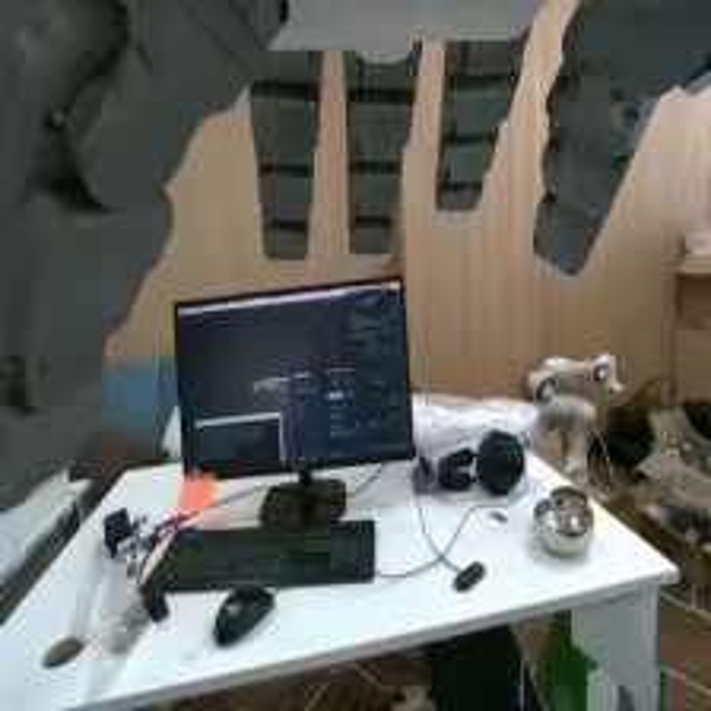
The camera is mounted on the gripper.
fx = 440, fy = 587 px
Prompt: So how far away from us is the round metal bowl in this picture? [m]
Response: 0.831 metres

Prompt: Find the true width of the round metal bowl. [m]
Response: 0.101 metres

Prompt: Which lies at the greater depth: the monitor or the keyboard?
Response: The monitor

